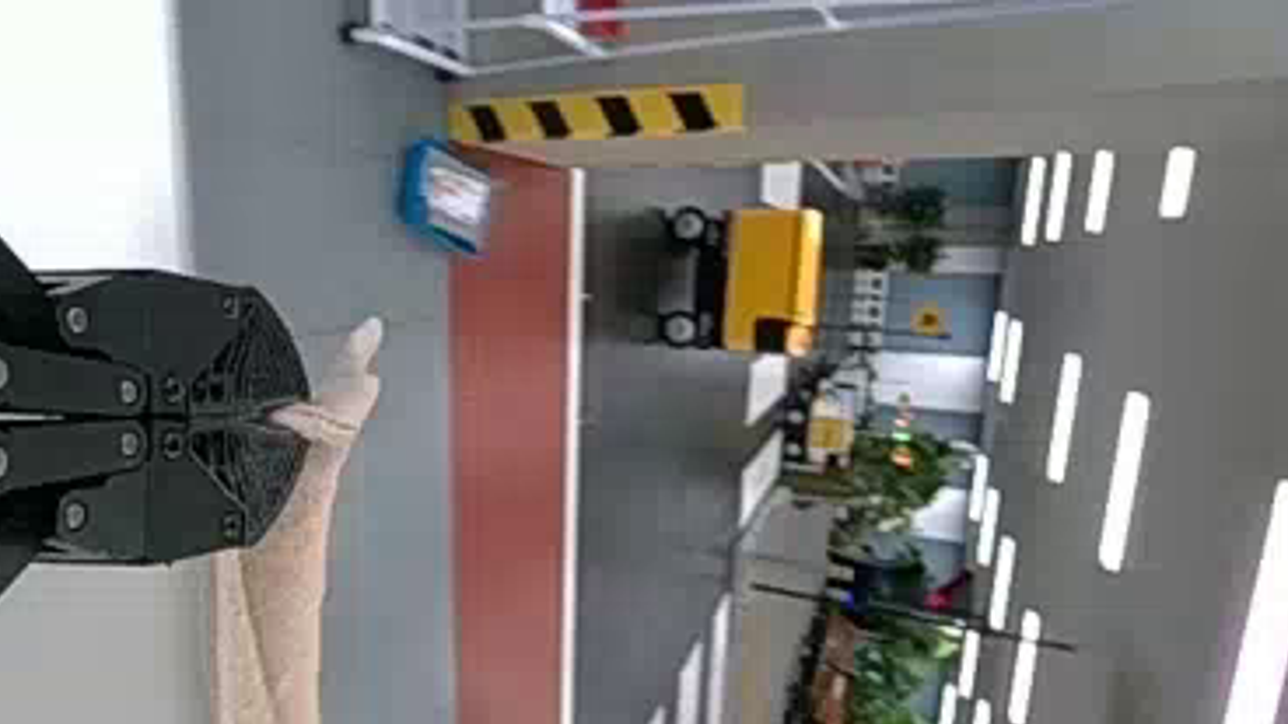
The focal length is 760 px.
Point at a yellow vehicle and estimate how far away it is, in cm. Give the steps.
Location: (757, 271)
Edge pixels: (737, 347), (746, 211)
Size in pixels = sqrt((746 - 737)**2 + (347 - 211)**2) = 136 px
Physical size ~ 67.9 cm
Depth = focal length * physical size / size in pixels = 760 * 67.9 / 136 = 379.4 cm
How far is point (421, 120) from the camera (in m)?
1.963
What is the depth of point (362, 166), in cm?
178.3
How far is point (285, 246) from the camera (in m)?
1.593
